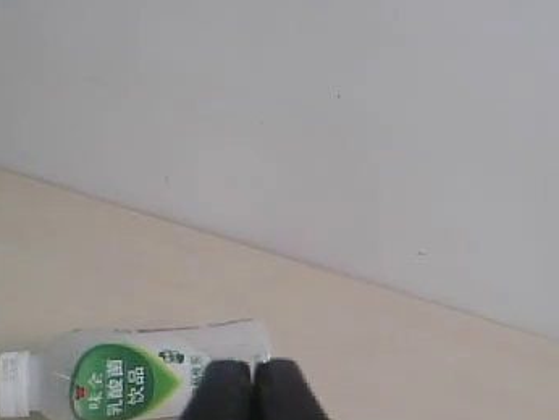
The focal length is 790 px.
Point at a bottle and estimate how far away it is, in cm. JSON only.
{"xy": [97, 380], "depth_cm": 49.2}
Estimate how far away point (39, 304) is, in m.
0.638
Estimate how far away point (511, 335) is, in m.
0.673
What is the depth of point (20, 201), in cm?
77.5
